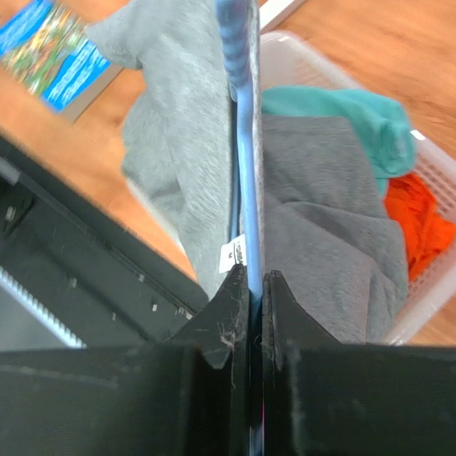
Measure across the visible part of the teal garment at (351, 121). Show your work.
Actual span ≈ 15.2 cm
Opposite edges: (300, 86), (413, 165)
Span in the image = sqrt((413 - 300)^2 + (165 - 86)^2) = 138 px
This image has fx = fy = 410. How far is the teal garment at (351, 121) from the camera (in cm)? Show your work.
Depth = focal length * actual span / span in the image = 410 * 15.2 / 138 = 45.2 cm
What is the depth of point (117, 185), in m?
0.587
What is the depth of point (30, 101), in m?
0.639
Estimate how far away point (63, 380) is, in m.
0.032
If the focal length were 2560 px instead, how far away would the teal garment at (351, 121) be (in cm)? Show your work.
Depth = focal length * actual span / span in the image = 2560 * 15.2 / 138 = 282.0 cm
